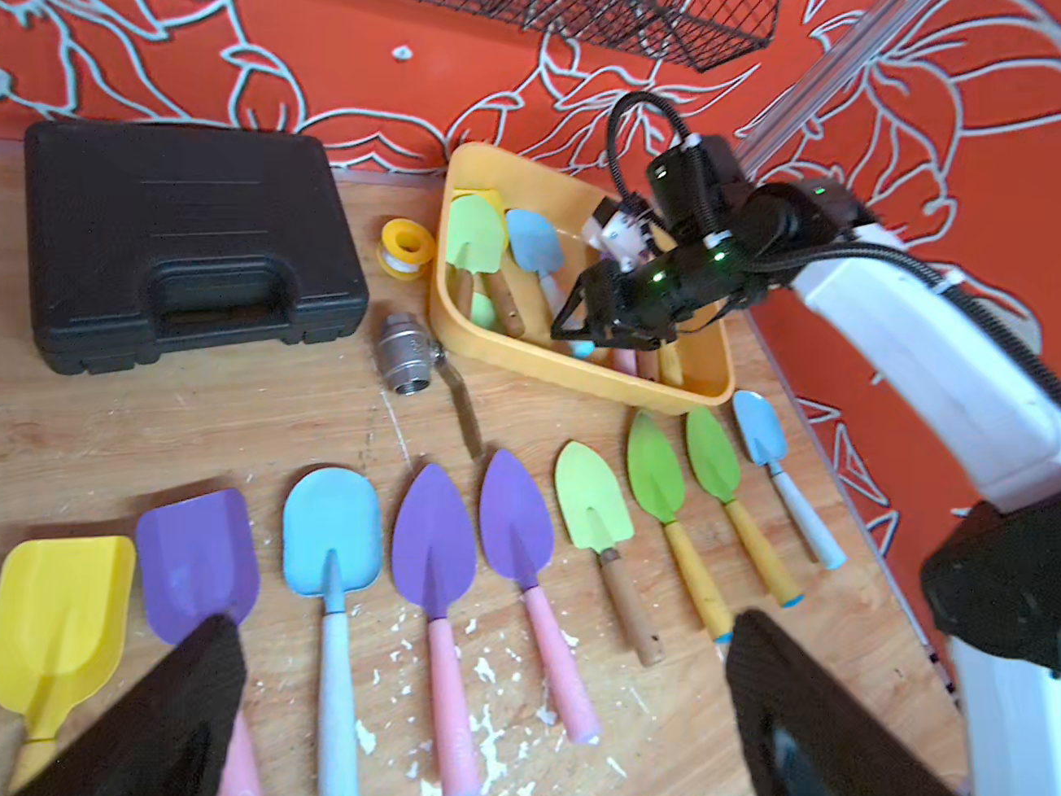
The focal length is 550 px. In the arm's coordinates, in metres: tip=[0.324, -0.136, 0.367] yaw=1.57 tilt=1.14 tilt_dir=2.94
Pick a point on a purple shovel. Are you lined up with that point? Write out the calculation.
Purple shovel: pixel (431, 540)
Going straight down, the gripper lands at: (265, 723)
Error right in the picture: about 0.103 m
Error up in the picture: about 0.119 m
Picture right, in the arm's axes = (cos(yaw), sin(yaw)) = (cos(1.57), sin(1.57)) = (0.001, 1.000)
Picture up, in the arm's axes = (-sin(yaw), cos(yaw)) = (-1.000, 0.001)
Move = error right * picture right + error up * picture up = 0.103 * (0.001, 1.000) + 0.119 * (-1.000, 0.001) = (-0.119, 0.103) m
Goal = tip + move = (0.324, -0.136) + (-0.119, 0.103) = (0.205, -0.033) m
Length of the move = sqrt((-0.119)^2 + 0.103^2) = 0.157 m
Lined up (within 0.02 m)? 0.157 >= 0.02, so no
